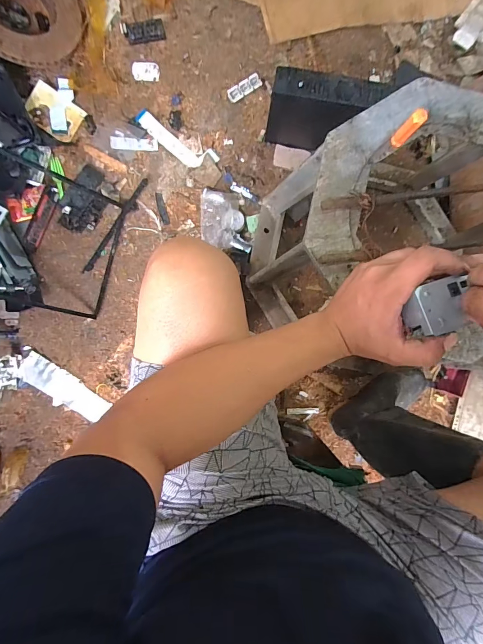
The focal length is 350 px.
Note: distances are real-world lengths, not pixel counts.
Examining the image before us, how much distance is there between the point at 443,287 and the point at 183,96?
2.695ft

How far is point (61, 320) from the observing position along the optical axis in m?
0.788

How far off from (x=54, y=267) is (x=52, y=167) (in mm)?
228

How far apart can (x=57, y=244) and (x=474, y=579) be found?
91.4 cm

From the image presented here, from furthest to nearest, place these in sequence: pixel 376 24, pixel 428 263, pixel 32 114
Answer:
pixel 376 24
pixel 32 114
pixel 428 263

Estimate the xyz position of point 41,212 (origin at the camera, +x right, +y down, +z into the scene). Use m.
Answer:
(-0.434, -0.238, 0.748)

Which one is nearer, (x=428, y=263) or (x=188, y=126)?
(x=428, y=263)

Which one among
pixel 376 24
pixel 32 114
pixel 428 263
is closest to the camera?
pixel 428 263

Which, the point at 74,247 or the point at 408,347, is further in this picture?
the point at 74,247

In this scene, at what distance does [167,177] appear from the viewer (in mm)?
829

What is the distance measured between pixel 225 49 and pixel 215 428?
3.066ft

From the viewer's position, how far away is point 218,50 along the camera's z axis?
842 millimetres

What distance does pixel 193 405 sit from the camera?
0.942ft

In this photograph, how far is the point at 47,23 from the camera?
2.545 ft

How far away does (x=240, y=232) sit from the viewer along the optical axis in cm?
84.5

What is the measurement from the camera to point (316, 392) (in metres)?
0.850

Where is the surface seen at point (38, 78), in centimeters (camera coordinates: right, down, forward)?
(-44.9, -53.9, 76.3)

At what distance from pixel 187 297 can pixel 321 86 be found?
51.2cm

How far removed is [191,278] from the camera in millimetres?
336

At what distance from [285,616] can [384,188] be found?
2.830 ft

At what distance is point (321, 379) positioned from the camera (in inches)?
33.13

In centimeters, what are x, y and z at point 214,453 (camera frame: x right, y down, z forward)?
(-2.8, 13.6, 35.5)

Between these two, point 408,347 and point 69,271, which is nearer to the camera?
point 408,347
